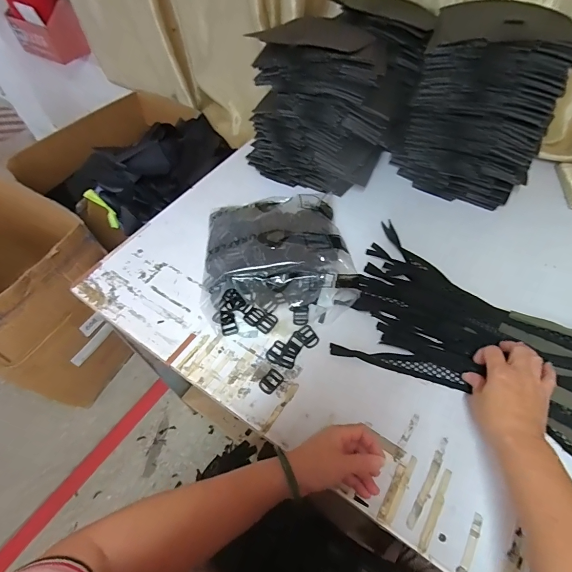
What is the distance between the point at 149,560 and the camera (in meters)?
0.324

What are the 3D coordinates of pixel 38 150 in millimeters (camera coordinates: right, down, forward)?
(-824, -453, 1174)

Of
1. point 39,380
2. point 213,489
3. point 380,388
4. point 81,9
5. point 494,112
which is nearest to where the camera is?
point 213,489

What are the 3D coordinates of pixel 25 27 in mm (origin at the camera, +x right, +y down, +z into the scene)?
(-1081, -1075, 1462)

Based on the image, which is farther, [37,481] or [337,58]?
[37,481]

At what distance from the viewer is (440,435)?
1.577ft

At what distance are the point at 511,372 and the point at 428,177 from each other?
44.8 centimetres

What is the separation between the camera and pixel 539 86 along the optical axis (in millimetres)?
557

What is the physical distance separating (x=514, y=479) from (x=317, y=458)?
206 mm

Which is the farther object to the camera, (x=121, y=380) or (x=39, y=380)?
(x=121, y=380)

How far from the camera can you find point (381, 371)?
53.2 cm

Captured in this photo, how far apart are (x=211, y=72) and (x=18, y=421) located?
139.4 cm

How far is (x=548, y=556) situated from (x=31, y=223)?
1.937 metres

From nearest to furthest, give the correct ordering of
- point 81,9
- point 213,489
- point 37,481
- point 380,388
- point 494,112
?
1. point 213,489
2. point 380,388
3. point 494,112
4. point 37,481
5. point 81,9

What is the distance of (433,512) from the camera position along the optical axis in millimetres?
432

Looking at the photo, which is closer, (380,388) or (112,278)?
(380,388)

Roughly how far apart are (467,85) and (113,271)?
0.698 m

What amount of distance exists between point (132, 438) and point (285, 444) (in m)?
0.921

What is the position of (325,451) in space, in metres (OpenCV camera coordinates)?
(0.047, 0.199, 0.422)

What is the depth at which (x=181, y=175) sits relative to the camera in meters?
0.979

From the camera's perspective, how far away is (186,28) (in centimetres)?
113.0

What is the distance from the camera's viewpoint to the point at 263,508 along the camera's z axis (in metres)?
0.390

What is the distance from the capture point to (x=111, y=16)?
1333 mm
